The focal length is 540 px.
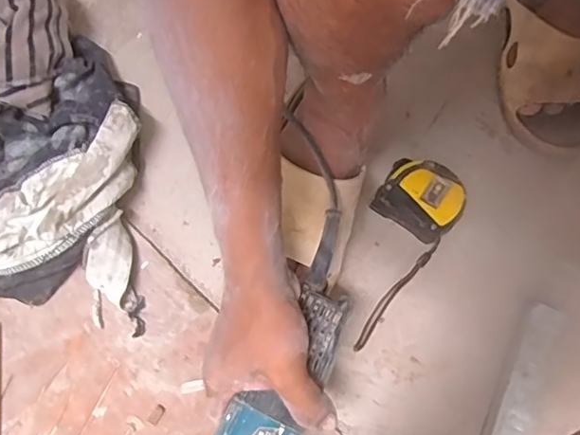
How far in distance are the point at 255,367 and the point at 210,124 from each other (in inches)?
6.22

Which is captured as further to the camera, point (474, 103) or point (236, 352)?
point (474, 103)

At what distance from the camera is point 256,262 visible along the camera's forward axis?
13.69 inches

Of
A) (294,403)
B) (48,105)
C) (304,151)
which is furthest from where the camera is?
(48,105)

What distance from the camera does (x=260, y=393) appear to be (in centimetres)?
36.6

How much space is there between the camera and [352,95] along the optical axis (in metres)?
0.411

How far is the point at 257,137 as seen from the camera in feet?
1.104

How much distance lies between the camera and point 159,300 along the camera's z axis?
18.99 inches

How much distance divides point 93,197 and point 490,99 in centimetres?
42.9

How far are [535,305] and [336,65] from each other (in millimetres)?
320

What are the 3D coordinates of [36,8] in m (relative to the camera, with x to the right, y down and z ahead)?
(-0.245, -0.201, 0.519)

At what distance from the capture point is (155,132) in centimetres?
56.3

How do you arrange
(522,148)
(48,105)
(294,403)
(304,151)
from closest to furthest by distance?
(294,403), (304,151), (48,105), (522,148)

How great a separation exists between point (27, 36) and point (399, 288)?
426 millimetres

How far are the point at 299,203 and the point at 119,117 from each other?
18.7 centimetres

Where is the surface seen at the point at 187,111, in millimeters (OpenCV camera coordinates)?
(-65, -66, 338)

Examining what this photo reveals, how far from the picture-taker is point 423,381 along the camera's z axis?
1.603 feet

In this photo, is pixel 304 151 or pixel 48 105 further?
pixel 48 105

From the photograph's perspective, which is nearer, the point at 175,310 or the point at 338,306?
the point at 338,306

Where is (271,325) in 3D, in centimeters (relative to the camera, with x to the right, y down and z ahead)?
(-1.2, 7.1, 34.9)

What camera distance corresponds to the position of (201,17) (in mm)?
305

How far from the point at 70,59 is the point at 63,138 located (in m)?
0.095

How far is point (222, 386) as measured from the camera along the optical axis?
370 mm
